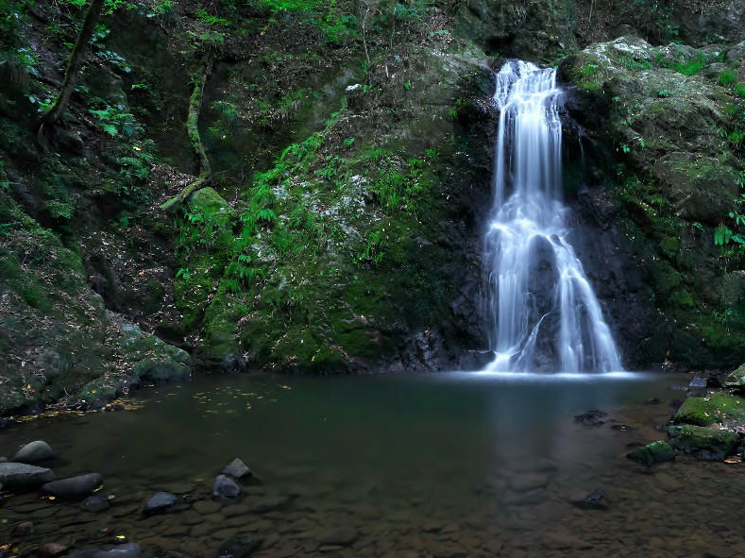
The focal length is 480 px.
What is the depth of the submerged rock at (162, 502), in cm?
387.3
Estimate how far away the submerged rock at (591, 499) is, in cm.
414.8
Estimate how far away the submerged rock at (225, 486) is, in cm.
415.6
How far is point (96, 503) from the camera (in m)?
3.852
